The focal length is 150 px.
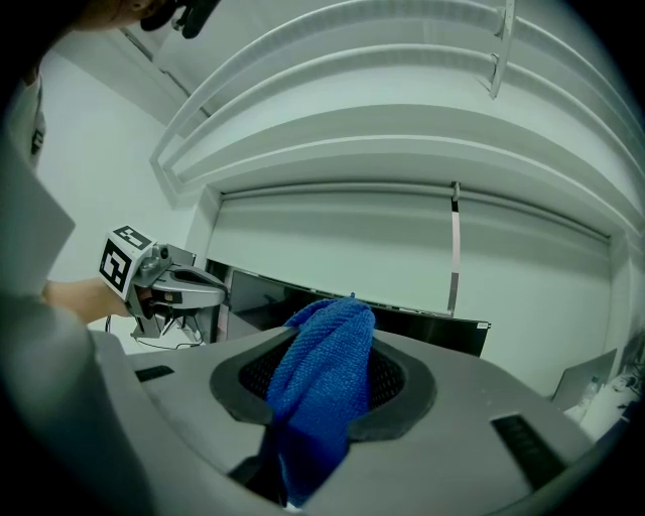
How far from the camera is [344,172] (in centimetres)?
75.0

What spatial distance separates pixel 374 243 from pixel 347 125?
0.62 m

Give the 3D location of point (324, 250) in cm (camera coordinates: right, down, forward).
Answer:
(0.7, -1.9, 80.0)

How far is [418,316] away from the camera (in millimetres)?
231

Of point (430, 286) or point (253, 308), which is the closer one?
point (253, 308)

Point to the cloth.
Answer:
(323, 384)

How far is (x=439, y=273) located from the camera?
57.8 cm

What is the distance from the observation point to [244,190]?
3.769ft

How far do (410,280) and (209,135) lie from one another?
2.30 metres

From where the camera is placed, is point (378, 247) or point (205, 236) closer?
point (378, 247)

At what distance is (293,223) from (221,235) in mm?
758

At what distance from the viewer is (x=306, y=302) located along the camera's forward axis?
1.038 ft

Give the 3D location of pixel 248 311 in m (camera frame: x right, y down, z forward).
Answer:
(-0.203, 0.158, 0.378)

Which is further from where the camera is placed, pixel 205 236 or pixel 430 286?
pixel 205 236

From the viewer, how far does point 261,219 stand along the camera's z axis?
1.02 meters

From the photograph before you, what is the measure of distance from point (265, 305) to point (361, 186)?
2.379ft

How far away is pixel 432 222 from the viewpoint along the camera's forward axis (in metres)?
0.63

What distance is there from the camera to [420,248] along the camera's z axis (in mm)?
630
